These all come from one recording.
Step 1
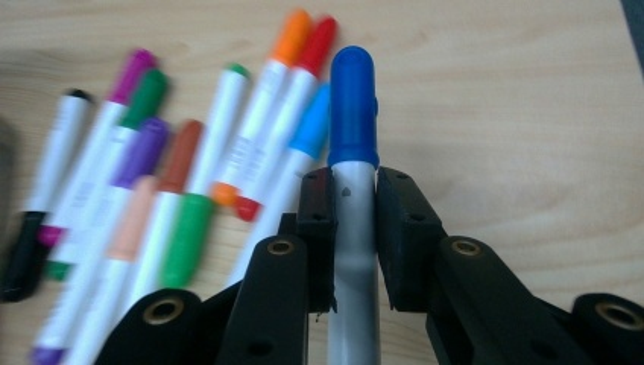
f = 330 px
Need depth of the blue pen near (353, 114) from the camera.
11.2 centimetres

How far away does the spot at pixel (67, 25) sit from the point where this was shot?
27.6 centimetres

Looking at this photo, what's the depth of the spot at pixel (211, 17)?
24.7 centimetres

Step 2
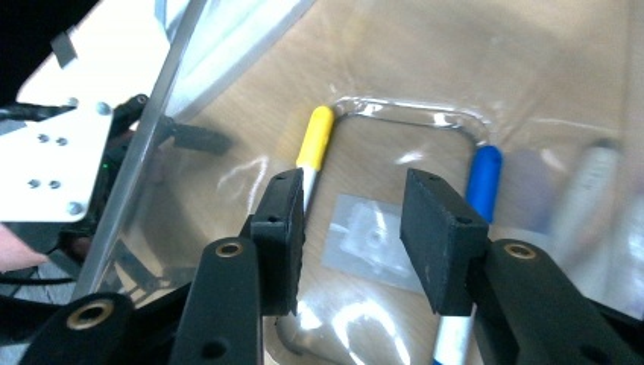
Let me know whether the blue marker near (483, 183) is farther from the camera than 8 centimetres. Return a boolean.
true

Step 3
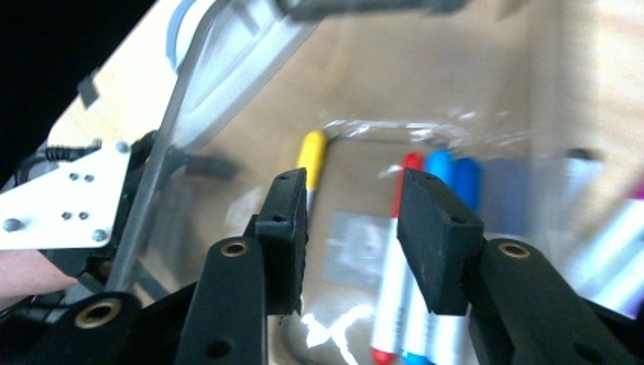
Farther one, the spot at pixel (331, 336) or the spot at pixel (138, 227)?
the spot at pixel (331, 336)

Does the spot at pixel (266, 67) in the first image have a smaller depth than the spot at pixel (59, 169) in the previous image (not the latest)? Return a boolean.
false

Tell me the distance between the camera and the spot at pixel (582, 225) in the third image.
19.8 centimetres

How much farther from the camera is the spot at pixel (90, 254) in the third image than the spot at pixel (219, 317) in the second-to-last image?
15.5 centimetres

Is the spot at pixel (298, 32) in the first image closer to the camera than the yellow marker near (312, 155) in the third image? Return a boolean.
true

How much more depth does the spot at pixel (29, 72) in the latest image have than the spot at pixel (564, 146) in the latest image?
44.3 centimetres

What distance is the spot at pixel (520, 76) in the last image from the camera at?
23.5 centimetres

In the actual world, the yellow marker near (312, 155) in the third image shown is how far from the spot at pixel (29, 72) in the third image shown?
73.1 centimetres

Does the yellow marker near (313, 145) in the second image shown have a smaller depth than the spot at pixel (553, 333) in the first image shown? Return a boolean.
false

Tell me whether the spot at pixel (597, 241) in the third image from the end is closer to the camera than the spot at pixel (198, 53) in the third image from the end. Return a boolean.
true

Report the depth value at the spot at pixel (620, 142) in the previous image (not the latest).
19.4 centimetres

